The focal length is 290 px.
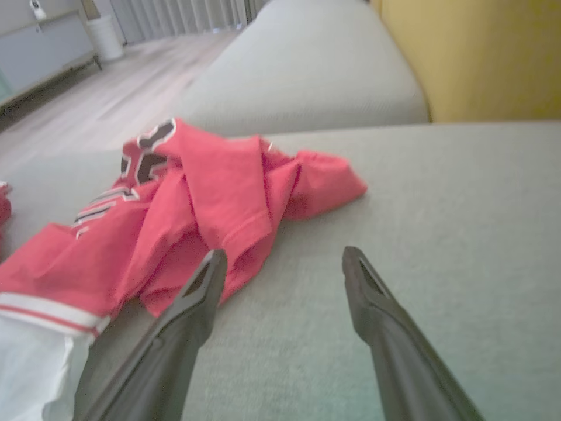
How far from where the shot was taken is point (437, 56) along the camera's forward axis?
1.790ft

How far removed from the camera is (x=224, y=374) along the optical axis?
174 mm

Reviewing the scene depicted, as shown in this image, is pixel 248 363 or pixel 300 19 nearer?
pixel 248 363

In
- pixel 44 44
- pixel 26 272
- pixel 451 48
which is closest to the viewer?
pixel 26 272

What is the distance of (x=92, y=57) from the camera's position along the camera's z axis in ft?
8.855

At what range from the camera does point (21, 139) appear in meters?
1.718

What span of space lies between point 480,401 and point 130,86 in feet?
8.491

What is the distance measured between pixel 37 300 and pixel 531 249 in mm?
361

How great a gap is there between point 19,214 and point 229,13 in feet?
11.969

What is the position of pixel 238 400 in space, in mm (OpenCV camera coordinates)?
(-25, 114, 163)

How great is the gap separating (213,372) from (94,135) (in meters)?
1.760

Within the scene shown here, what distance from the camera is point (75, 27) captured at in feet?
8.071

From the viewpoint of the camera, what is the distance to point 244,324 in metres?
0.196

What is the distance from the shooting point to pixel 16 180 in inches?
17.45

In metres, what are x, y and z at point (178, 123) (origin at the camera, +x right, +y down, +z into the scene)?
(-0.086, -0.073, 0.248)

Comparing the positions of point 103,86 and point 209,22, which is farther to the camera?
point 209,22

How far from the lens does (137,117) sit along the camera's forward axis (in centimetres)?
165.5

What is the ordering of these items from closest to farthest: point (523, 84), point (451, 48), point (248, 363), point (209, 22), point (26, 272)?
point (248, 363) → point (26, 272) → point (523, 84) → point (451, 48) → point (209, 22)

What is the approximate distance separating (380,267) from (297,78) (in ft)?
1.703

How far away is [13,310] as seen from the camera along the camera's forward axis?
0.198 metres

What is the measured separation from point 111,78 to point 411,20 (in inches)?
98.53

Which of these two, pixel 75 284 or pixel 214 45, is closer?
pixel 75 284

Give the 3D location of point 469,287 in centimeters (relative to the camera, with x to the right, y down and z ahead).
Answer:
(13.0, 5.3, 19.2)
